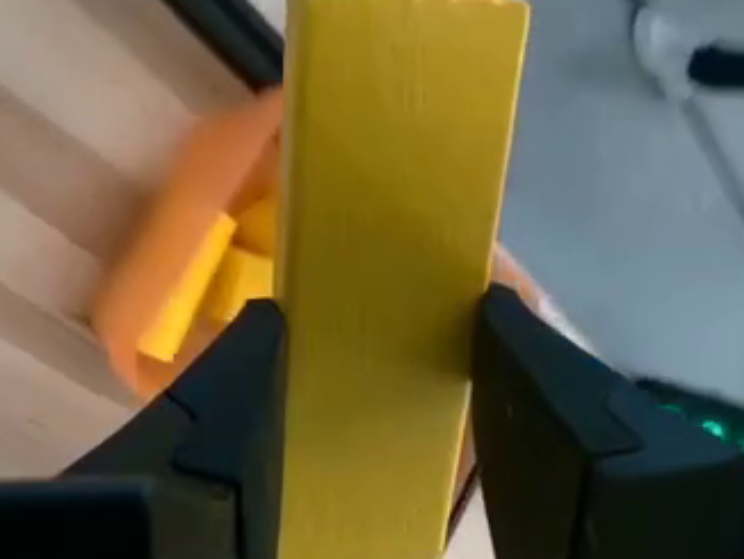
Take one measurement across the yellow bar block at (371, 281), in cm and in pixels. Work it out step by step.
Physical size ≈ 2.7 cm
Edges: (277, 277), (482, 287)
Apparent size = sqrt((482 - 277)^2 + (287 - 277)^2) = 205 px
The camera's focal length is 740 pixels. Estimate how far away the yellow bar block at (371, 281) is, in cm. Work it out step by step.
Depth = focal length * physical size / apparent size = 740 * 2.7 / 205 = 9.7 cm
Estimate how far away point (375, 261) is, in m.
0.096
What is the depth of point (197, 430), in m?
0.067
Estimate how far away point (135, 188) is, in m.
0.305
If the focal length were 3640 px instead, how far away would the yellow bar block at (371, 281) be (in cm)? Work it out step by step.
Depth = focal length * physical size / apparent size = 3640 * 2.7 / 205 = 47.9 cm
